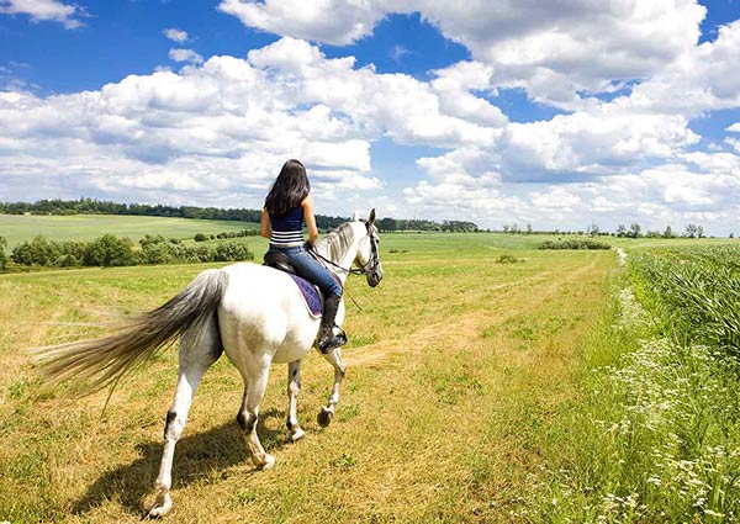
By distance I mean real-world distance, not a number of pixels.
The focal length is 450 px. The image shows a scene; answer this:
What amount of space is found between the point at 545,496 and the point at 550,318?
12.4 metres

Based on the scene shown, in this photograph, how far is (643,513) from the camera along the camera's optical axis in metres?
4.05

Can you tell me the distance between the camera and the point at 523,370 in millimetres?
9328

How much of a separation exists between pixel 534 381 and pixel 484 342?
4370 millimetres

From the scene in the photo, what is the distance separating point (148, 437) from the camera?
21.0 ft

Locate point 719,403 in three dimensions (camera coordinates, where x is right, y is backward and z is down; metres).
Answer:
(4.30, -5.54, 1.74)

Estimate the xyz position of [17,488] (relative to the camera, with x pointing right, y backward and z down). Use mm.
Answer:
(-3696, -4723, 2382)

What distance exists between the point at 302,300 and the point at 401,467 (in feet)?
7.82

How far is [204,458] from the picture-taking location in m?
5.81

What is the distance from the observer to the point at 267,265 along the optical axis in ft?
19.4

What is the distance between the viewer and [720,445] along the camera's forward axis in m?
4.18

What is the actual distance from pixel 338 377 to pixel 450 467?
2.39 meters

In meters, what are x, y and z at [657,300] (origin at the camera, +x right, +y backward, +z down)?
(8.77, -13.71, 1.16)

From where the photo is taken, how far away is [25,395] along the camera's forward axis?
26.4 ft

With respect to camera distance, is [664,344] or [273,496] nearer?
[273,496]

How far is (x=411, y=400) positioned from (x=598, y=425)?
10.2ft

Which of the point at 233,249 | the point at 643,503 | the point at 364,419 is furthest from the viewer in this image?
the point at 233,249

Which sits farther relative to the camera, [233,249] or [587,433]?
[233,249]

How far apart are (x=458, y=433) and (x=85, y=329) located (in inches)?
442

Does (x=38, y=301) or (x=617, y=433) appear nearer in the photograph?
(x=617, y=433)

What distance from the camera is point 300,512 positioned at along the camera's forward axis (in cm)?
458

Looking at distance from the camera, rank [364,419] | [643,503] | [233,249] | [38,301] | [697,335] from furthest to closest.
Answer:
[233,249] > [38,301] > [697,335] > [364,419] > [643,503]

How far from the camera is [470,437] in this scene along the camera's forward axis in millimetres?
6234
